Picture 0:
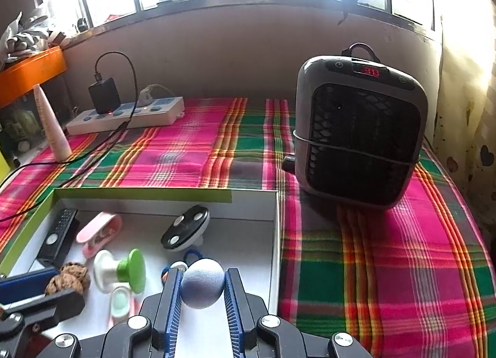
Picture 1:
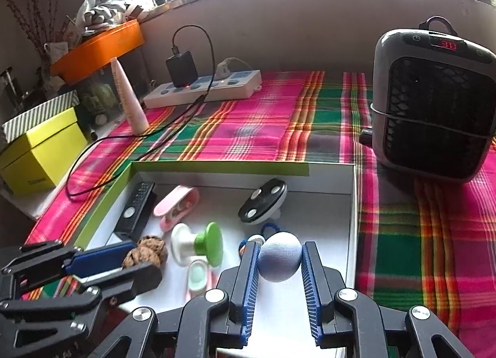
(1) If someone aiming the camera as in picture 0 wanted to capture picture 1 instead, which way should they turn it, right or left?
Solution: left
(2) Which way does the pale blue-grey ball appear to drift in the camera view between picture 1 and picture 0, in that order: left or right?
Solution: left
